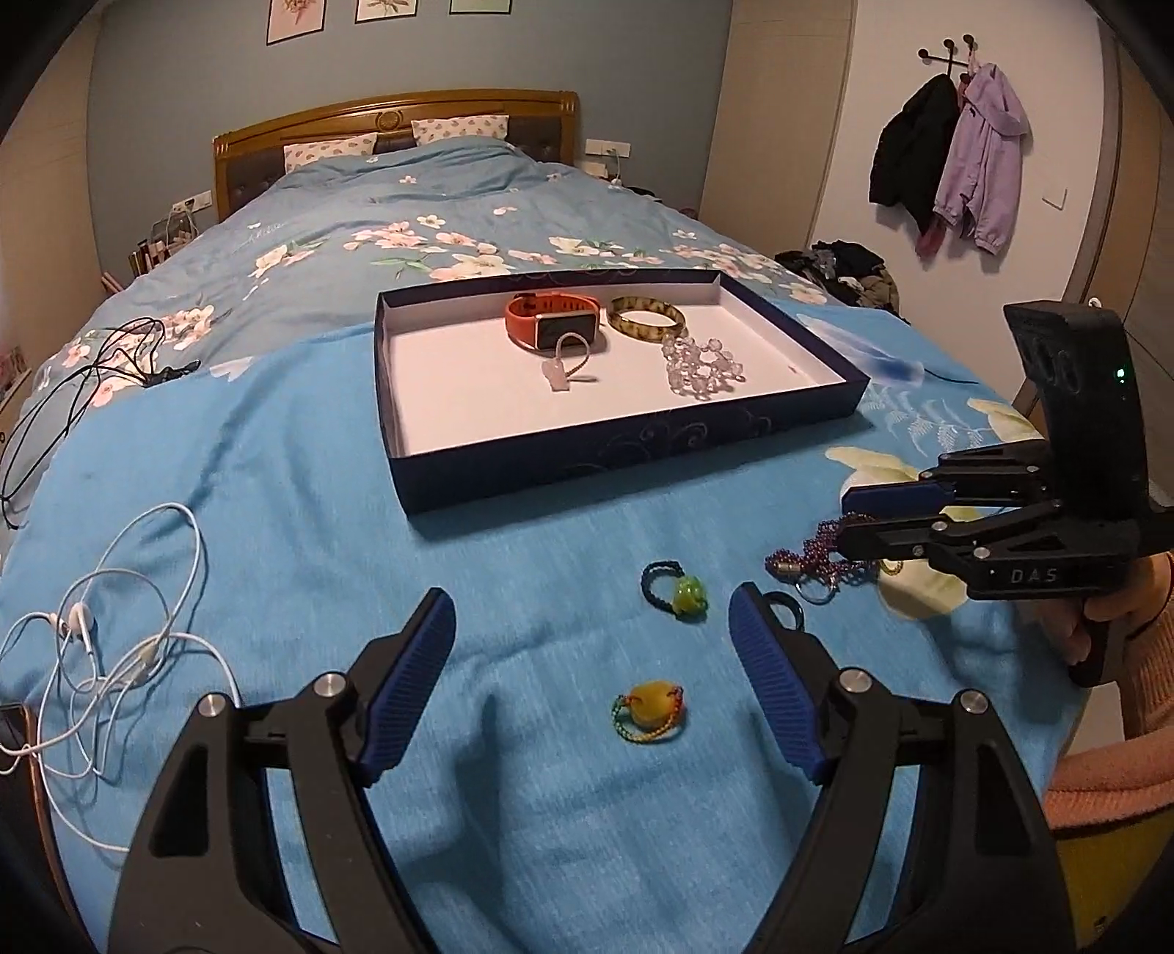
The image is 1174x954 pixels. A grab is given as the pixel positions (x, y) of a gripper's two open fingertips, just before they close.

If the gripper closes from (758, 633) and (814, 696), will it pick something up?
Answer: No

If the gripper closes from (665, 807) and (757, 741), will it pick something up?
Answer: No

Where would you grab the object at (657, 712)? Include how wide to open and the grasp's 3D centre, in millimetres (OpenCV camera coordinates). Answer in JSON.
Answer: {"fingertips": [[624, 669], [682, 749]], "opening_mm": 34, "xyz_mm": [20, 76, 132]}

